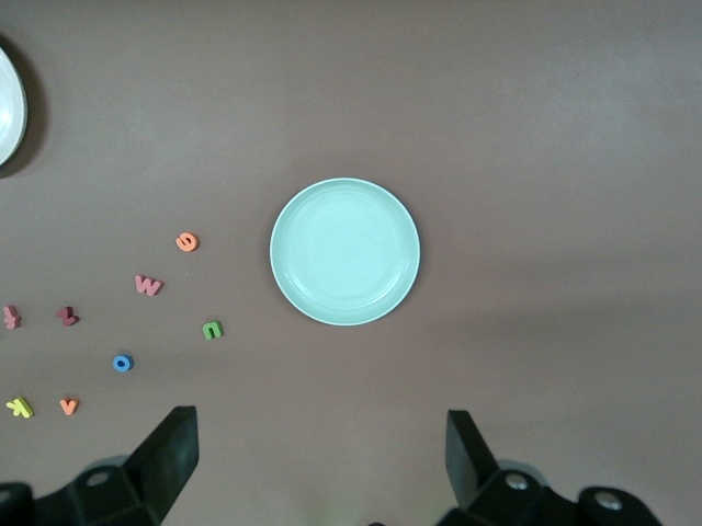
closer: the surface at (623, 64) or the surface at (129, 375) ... the surface at (623, 64)
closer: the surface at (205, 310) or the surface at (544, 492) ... the surface at (544, 492)
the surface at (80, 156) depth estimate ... 0.571 metres
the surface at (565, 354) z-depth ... 0.608 metres
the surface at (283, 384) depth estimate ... 0.629 metres
